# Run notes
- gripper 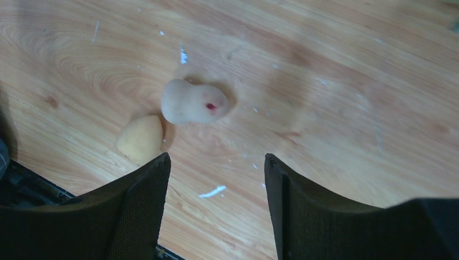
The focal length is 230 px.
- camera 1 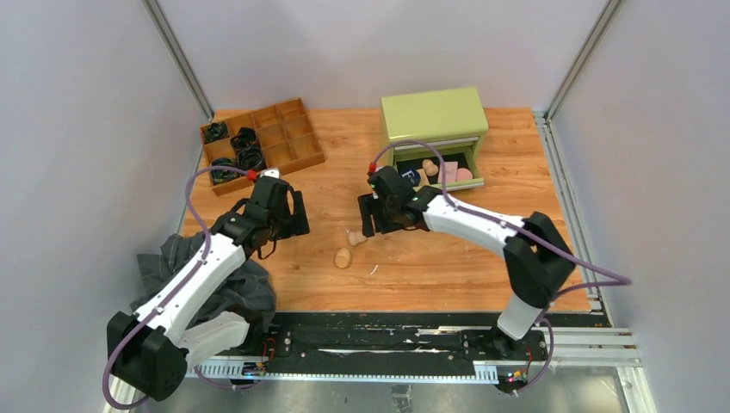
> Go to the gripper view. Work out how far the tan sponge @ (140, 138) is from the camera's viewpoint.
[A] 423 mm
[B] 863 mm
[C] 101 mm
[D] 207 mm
[D]
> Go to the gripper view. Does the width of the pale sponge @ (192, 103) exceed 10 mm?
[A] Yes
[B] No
[A]
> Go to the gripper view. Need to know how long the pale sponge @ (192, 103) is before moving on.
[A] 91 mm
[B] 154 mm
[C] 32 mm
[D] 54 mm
[D]
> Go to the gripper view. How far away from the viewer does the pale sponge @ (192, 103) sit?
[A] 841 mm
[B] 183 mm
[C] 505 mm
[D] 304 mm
[B]
